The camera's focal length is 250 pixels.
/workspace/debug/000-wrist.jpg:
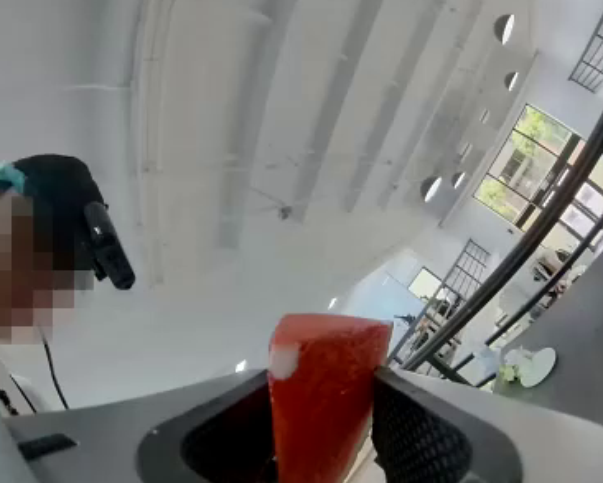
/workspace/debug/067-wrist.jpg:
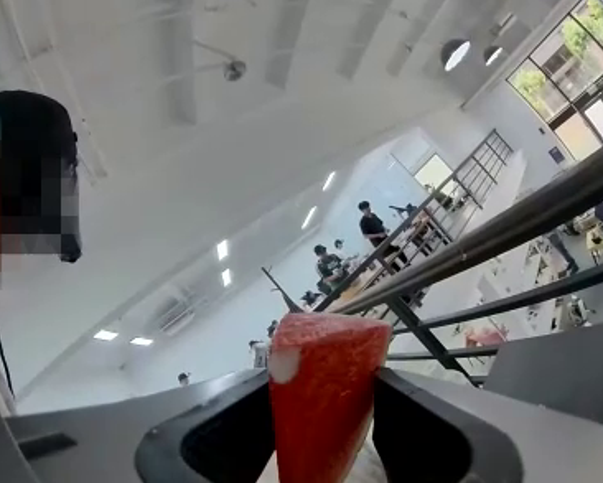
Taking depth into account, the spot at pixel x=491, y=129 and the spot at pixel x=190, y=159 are 687 centimeters apart.
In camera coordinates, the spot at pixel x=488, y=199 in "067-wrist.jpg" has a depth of 399 centimeters.
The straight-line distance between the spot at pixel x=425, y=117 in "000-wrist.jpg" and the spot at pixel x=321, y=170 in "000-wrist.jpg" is 283 centimeters.
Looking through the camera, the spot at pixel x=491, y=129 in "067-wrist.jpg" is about 512 centimeters away.
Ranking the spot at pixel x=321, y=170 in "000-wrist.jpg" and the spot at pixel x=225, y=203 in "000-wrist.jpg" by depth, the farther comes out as the spot at pixel x=321, y=170 in "000-wrist.jpg".
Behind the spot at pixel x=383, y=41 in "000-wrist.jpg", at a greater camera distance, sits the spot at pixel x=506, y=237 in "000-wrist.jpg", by 300 centimeters.
